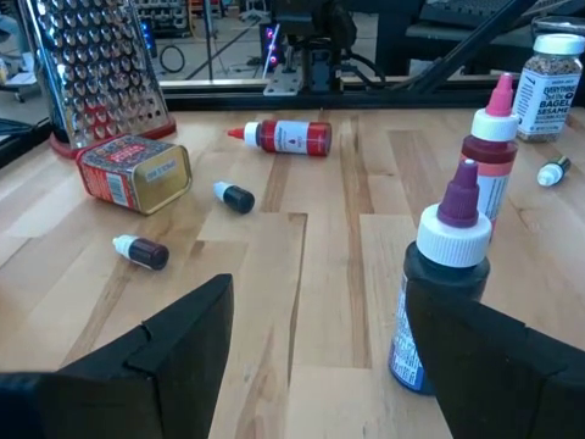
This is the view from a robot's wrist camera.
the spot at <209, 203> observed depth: 367 mm
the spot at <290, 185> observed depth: 388 mm
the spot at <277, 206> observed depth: 356 mm
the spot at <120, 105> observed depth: 479 mm
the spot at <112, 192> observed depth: 348 mm
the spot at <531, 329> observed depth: 75 mm
